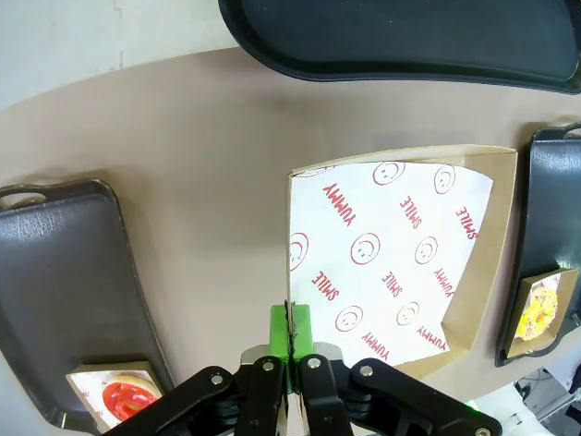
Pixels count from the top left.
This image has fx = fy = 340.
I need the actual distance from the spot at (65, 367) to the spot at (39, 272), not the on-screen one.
156mm.
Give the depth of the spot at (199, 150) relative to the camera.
320mm.
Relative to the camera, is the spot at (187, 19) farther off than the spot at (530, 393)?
No.
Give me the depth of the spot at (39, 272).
330mm.
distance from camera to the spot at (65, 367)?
374mm.
